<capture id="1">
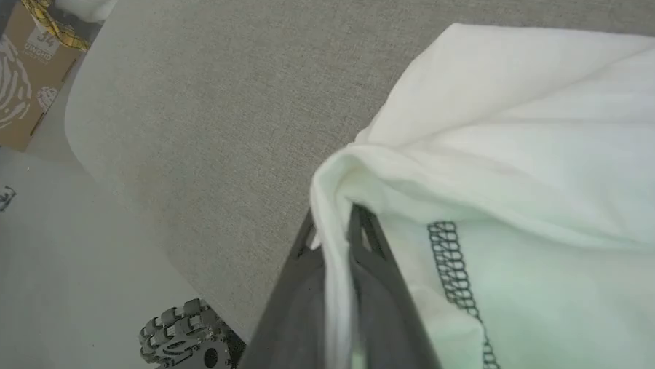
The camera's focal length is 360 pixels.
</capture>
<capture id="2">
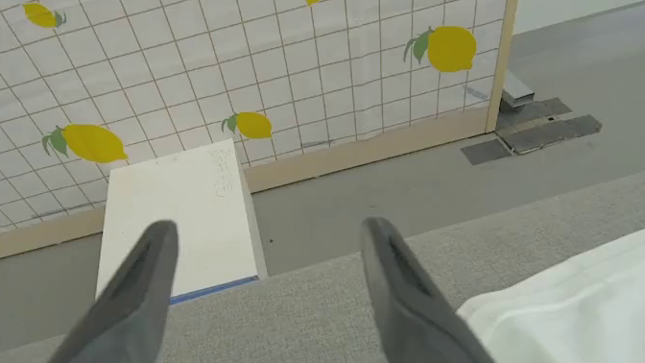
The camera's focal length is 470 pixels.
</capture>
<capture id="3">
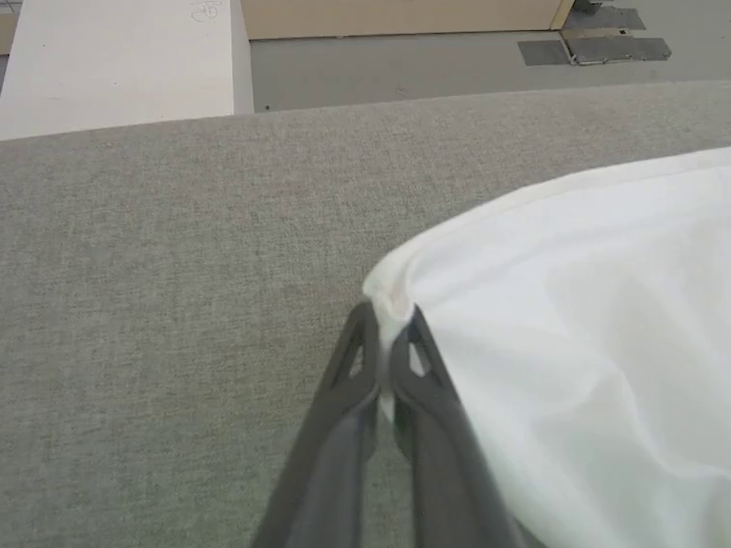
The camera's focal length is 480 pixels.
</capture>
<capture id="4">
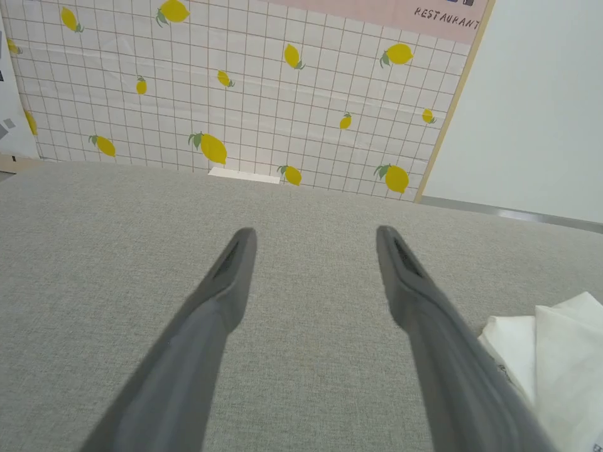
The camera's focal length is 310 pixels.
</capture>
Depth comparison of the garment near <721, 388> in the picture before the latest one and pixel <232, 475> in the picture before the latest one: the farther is the garment near <721, 388> in the picture before the latest one.
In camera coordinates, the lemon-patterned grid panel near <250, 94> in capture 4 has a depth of 88.2 centimetres.
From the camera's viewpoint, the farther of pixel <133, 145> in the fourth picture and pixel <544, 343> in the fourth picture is pixel <133, 145> in the fourth picture.
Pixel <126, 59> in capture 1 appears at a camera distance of 39.7 centimetres.
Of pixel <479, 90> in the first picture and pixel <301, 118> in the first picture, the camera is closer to pixel <479, 90> in the first picture.
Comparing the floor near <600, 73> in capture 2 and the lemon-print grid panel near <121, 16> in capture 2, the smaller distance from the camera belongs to the lemon-print grid panel.
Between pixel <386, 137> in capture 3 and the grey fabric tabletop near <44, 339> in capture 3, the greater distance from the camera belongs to pixel <386, 137> in capture 3.
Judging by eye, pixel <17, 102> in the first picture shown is 136.2 centimetres from the camera.
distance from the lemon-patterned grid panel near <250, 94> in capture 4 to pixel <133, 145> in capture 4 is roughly 42.4 centimetres
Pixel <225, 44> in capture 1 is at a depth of 30.2 centimetres.
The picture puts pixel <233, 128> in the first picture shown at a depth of 26.4 centimetres.
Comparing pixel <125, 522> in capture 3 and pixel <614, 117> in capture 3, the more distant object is pixel <614, 117> in capture 3.
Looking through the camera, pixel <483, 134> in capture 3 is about 20.2 centimetres away.
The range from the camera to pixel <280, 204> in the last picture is 43.5 centimetres.
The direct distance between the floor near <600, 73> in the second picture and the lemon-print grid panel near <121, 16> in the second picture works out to 94.0 centimetres.
